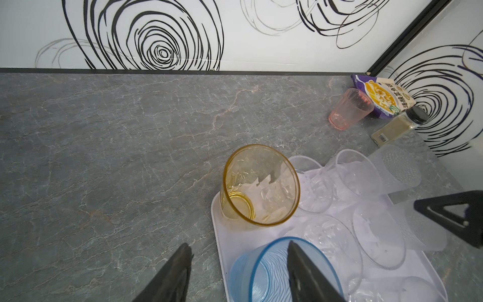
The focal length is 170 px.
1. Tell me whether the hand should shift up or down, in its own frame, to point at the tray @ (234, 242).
down
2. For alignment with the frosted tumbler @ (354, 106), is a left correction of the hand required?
No
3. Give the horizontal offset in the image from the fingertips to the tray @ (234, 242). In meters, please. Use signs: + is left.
+0.007
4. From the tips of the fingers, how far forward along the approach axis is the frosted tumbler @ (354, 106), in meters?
0.328
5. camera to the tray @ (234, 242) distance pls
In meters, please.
0.268
